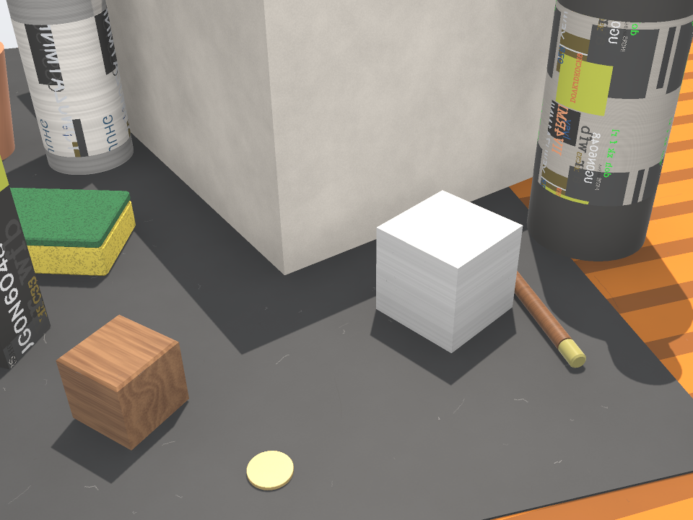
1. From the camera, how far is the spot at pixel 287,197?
Approximately 46.0 cm.
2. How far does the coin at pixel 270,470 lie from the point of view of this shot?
About 35.9 cm.
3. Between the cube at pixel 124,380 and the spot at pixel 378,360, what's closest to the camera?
That would be the cube at pixel 124,380.
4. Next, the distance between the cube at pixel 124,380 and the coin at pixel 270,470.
Straight line: 7.7 cm.
